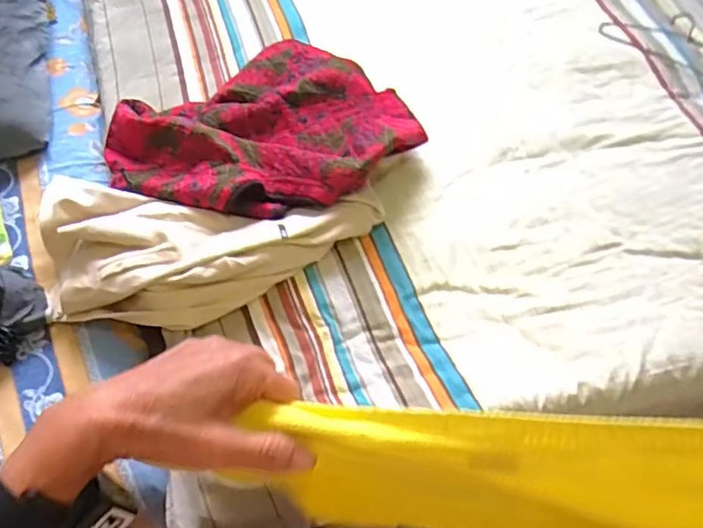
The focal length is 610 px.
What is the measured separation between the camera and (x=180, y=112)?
1141 millimetres

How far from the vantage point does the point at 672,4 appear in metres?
1.384

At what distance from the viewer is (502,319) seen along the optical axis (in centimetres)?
105.6

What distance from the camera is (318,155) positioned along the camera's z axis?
41.66 inches

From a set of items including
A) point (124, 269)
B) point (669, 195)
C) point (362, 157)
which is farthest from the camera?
point (669, 195)

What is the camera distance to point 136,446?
294 mm

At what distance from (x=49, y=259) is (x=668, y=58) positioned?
50.41 inches

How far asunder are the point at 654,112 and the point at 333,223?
68.1 cm

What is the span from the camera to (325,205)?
1.054 m

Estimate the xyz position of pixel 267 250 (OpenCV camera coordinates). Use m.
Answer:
(-0.141, -0.022, 0.989)

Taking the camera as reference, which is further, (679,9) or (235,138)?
(679,9)

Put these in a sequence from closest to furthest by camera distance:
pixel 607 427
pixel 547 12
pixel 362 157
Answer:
1. pixel 607 427
2. pixel 362 157
3. pixel 547 12

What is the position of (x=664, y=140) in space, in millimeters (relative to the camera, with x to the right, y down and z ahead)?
(590, -235, 1223)

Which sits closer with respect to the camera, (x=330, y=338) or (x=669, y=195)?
(x=330, y=338)

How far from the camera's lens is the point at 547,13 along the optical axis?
137.0 cm

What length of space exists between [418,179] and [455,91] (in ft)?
0.723

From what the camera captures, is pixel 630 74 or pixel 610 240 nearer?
pixel 610 240

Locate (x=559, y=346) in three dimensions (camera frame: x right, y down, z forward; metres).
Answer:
(0.336, 0.135, 1.034)

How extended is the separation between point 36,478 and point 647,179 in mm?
1164

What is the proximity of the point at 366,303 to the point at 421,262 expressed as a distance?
0.121 metres

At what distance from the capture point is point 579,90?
1.249 metres

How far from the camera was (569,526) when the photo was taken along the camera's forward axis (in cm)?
58.8

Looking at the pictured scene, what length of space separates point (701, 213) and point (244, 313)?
825 mm
